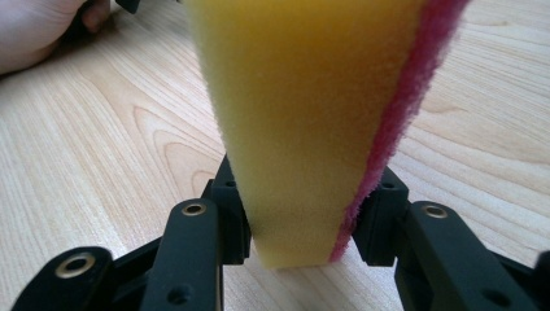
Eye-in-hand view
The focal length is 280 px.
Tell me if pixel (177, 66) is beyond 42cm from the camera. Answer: no
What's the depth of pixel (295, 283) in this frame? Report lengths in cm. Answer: 11.4cm
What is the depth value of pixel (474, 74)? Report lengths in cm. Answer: 16.9cm
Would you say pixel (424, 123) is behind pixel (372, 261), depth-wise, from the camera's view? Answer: yes
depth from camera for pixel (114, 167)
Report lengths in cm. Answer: 16.1cm
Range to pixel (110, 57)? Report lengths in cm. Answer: 23.1cm
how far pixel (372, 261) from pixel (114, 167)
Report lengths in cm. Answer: 14.6cm
